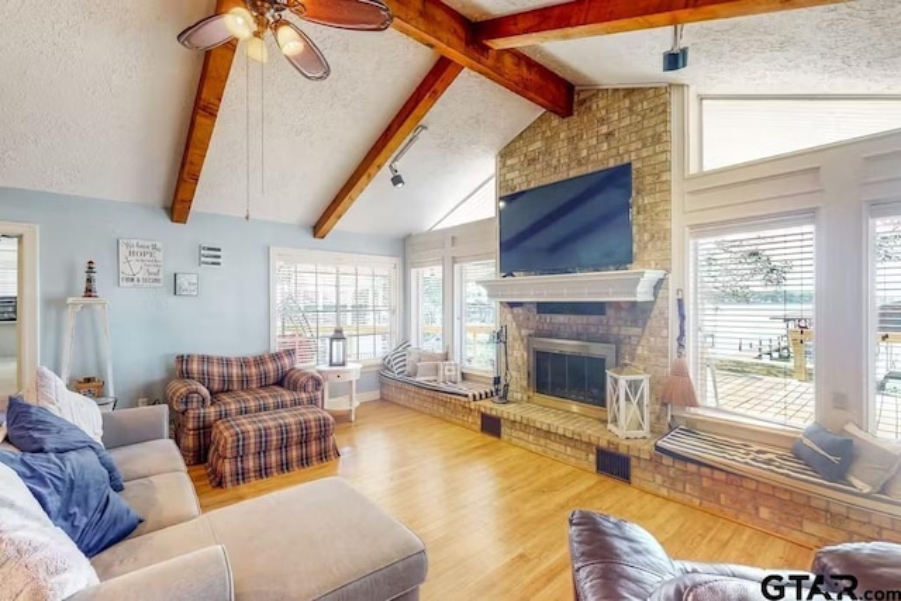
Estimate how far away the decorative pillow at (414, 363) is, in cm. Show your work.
Endpoints: (416, 347), (409, 376)
Actual size ~ 39.5 cm
Size in pixels = sqrt((416 - 409)**2 + (376 - 347)**2) = 30 px
Focal length ~ 410 px
Distance = focal length * actual size / size in pixels = 410 * 39.5 / 30 = 539.8 cm
